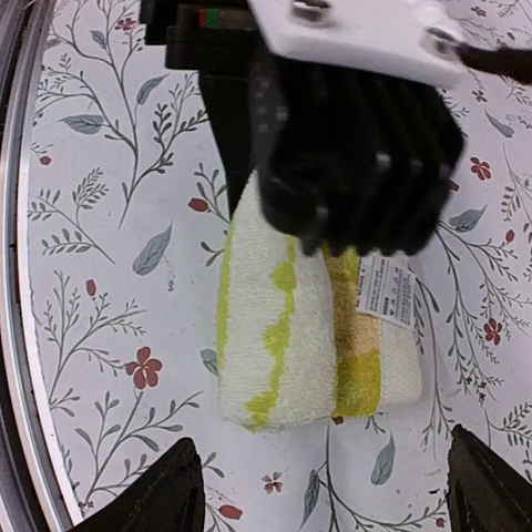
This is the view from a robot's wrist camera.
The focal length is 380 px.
gripper move toward the white label = 1.2 inches right, 0.2 inches up and 3.5 inches forward
